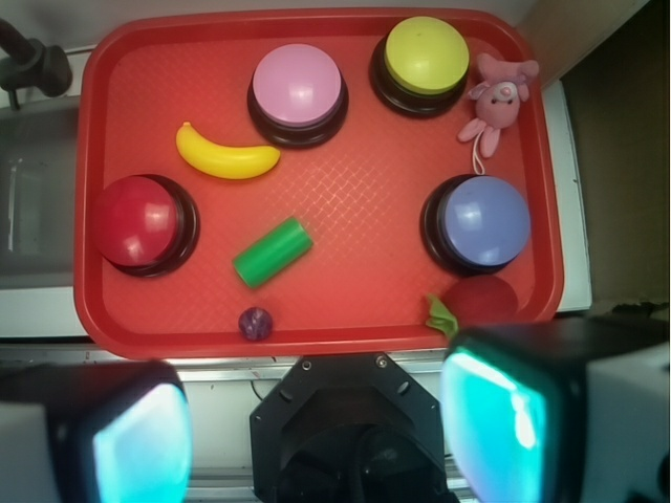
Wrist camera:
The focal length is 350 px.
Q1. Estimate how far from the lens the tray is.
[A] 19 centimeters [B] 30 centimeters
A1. B

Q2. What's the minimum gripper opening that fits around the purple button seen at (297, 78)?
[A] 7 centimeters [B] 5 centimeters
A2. A

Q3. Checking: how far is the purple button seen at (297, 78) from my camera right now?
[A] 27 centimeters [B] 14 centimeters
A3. A

